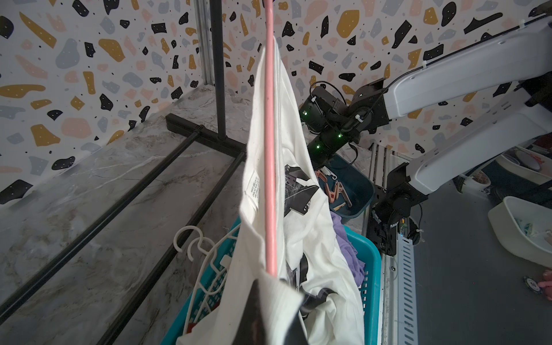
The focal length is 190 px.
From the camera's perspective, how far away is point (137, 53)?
552 mm

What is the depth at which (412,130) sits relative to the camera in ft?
2.193

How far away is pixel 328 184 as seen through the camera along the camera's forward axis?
574 millimetres

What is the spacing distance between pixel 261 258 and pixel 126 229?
44.6cm

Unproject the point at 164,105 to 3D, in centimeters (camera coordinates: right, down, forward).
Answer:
(-39.0, -25.3, 69.9)

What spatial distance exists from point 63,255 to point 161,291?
0.191 meters

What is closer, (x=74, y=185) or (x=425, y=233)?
(x=74, y=185)

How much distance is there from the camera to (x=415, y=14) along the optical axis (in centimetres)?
49.8

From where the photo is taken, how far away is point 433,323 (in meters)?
0.403

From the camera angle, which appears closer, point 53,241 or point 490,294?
point 53,241

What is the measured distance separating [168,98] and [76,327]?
2.115ft

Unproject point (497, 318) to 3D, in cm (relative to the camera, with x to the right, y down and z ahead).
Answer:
(50.3, 29.0, 43.2)

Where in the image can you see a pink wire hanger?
(269, 149)

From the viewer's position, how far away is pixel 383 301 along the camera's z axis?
0.410 metres

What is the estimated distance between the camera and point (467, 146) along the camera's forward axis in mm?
338

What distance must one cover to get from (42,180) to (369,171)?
0.887 metres

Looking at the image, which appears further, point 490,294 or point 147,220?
point 490,294

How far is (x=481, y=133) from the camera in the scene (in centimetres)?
32.1
